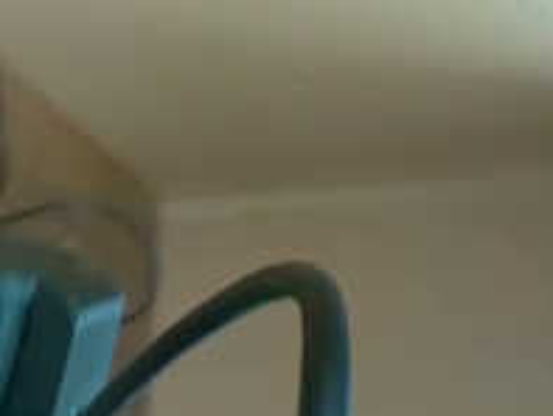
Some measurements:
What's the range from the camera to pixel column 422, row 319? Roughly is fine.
about 99cm
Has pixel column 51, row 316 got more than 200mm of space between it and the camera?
yes
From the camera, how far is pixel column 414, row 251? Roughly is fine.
about 102cm
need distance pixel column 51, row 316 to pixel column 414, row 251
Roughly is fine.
about 75cm
